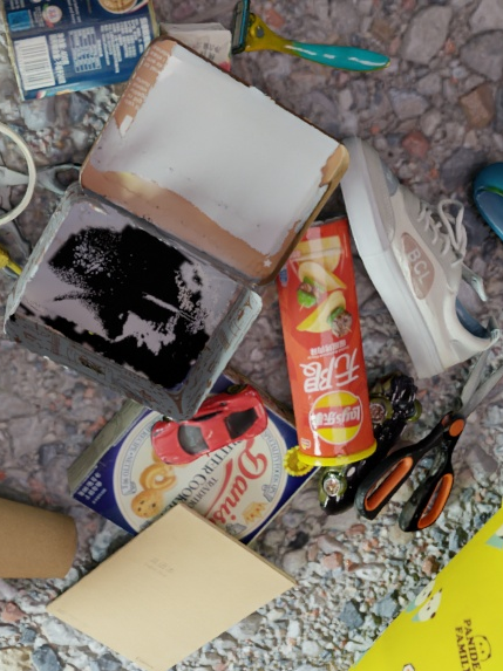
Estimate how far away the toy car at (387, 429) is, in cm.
103.2
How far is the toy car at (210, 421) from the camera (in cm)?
95.7
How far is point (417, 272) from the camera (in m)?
0.887
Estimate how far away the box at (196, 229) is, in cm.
85.0
